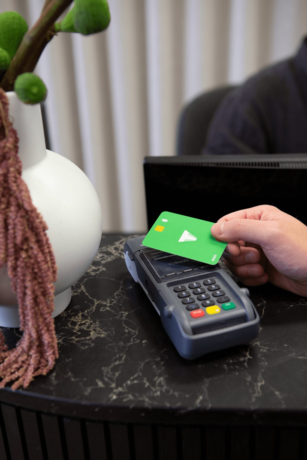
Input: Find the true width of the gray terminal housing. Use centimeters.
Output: 8.9 centimetres
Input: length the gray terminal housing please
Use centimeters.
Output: 16.3 centimetres
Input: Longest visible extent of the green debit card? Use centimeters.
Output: 8.9 centimetres
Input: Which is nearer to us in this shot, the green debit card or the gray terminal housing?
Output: the gray terminal housing
